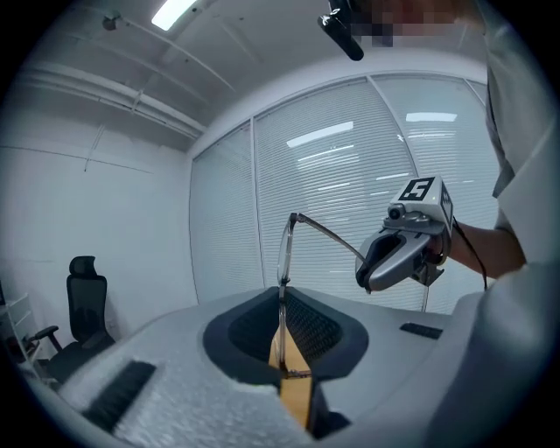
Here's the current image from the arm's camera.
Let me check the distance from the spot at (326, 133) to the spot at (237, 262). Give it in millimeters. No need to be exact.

1236mm

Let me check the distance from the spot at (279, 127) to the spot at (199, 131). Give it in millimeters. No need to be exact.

1451mm

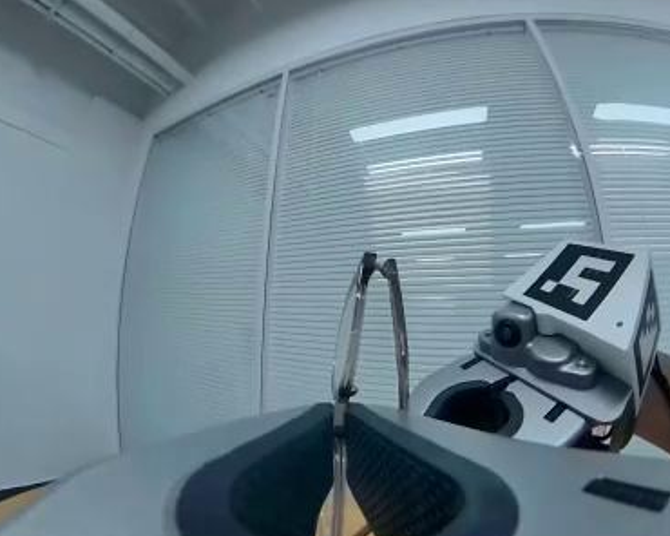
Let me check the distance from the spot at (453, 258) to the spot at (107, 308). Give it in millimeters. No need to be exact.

1876mm

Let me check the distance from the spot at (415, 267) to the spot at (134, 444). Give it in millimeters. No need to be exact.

1760mm

